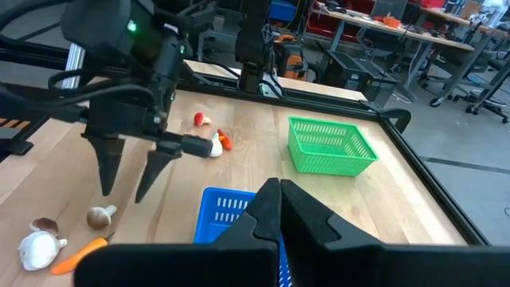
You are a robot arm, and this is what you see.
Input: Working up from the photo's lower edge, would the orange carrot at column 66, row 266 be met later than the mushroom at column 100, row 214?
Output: no
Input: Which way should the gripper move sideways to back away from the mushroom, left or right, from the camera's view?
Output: right
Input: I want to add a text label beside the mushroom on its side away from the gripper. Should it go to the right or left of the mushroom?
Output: left
